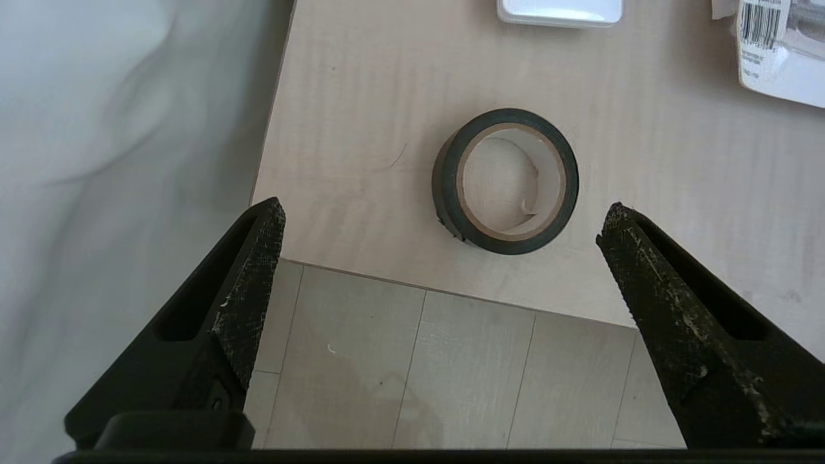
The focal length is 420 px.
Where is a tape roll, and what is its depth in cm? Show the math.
Location: (511, 124)
Edges: (437, 157), (575, 203)
Span in the image = √((575 - 437)² + (203 - 157)²) = 145 px
Actual span ≈ 5.8 cm
Distance from the camera = focal length × actual span / span in the image = 420 × 5.8 / 145 = 16.8 cm
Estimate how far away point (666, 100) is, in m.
0.186
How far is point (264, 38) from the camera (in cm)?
19.5
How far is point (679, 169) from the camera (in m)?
0.190
